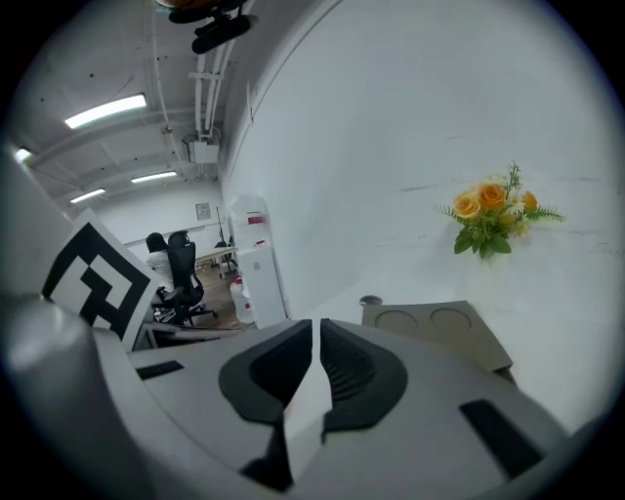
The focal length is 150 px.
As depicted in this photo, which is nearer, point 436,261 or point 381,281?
point 436,261

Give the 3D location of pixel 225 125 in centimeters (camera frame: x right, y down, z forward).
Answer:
(-170.2, -230.4, 200.9)

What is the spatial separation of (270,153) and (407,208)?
963mm

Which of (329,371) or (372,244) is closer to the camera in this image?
(329,371)

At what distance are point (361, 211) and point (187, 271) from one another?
5.808 feet

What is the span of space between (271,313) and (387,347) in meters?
1.405

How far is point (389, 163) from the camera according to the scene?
0.358 meters

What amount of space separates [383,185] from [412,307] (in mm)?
333

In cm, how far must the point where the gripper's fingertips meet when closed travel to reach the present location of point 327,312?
29.6

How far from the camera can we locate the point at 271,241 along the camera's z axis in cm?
120.5

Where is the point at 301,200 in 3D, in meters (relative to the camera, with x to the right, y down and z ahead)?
(-0.078, -0.250, 0.738)

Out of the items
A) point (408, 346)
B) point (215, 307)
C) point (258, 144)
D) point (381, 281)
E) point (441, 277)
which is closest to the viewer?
point (408, 346)

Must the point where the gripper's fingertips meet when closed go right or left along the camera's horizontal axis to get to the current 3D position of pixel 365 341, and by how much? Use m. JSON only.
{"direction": "right", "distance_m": 0.034}

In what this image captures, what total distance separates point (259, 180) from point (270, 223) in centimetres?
41.7

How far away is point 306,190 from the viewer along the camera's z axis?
69.1 centimetres

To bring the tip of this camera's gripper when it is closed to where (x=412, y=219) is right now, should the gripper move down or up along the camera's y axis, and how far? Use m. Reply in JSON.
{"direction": "up", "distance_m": 0.133}

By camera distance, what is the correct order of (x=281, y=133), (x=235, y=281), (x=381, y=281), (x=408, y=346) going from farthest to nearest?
(x=235, y=281), (x=281, y=133), (x=381, y=281), (x=408, y=346)

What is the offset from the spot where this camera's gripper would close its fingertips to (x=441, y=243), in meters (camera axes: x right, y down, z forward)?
(0.318, -0.067, 0.196)

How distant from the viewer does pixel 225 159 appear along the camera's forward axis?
249.8 cm

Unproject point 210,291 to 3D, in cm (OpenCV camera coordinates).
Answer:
(-204.4, 81.9, 243.8)

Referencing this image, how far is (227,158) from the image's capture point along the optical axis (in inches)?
91.59

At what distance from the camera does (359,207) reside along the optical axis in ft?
1.567

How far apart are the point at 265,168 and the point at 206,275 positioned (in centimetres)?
363.9

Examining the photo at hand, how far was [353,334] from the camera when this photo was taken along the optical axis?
81 millimetres

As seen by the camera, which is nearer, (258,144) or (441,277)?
(441,277)

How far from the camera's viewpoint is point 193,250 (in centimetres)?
141.0

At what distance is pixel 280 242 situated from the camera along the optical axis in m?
1.060
